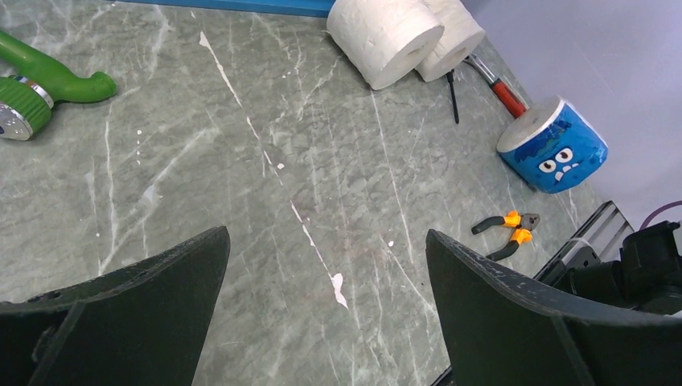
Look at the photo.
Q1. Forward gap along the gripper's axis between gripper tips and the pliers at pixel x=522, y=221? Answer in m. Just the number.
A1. 0.200

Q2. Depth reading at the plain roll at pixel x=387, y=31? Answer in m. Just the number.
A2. 0.396

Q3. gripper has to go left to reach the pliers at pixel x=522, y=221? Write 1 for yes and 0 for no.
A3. 0

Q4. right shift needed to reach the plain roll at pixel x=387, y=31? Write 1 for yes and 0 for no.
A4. 1

